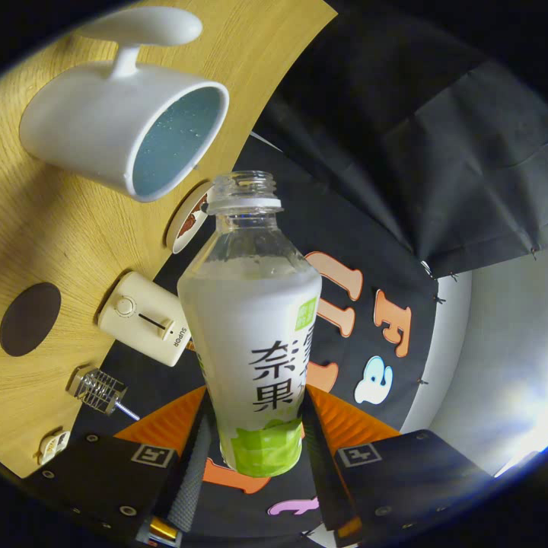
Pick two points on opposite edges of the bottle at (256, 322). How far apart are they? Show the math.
Physical size ≈ 4.9 cm
Edges: (193, 340), (315, 307)
Size in pixels = √((315 − 193)² + (340 − 307)²) = 126 px
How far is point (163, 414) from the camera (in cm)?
10.0
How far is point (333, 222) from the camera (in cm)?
91.2
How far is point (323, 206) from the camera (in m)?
0.91
